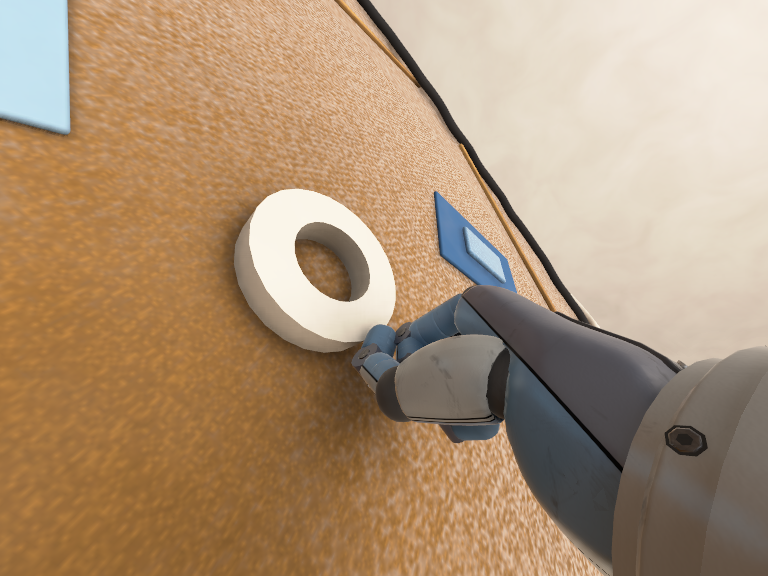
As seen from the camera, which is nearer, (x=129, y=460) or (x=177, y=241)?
(x=129, y=460)

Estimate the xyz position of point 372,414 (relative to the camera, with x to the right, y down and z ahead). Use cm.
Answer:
(-0.6, 6.5, 14.8)

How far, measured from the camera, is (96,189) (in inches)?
4.19

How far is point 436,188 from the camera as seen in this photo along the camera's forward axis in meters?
0.37

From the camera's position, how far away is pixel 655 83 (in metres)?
1.74

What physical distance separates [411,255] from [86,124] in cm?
19.8

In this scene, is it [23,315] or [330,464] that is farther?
[330,464]

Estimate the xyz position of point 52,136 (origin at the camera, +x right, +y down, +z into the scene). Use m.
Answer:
(-0.121, -0.055, 0.104)

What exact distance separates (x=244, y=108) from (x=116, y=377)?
17.0 cm

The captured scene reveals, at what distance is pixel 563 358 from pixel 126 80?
0.21 m

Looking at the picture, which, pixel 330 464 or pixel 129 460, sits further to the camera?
pixel 330 464

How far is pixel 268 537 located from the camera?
9.7 centimetres

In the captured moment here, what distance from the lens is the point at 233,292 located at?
125 mm

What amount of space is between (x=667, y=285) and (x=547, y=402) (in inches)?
124.34

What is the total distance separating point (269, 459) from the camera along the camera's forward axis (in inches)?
4.22

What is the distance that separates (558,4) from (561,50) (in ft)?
0.76

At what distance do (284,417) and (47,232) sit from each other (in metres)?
0.10

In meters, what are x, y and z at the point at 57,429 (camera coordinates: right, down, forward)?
(-0.087, 0.038, 0.076)

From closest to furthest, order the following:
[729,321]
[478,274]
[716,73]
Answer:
[478,274], [716,73], [729,321]

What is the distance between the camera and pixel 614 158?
6.549 feet

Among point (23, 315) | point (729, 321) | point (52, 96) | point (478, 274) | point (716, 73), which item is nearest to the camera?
point (23, 315)

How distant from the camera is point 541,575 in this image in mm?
184

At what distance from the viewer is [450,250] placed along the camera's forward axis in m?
0.30
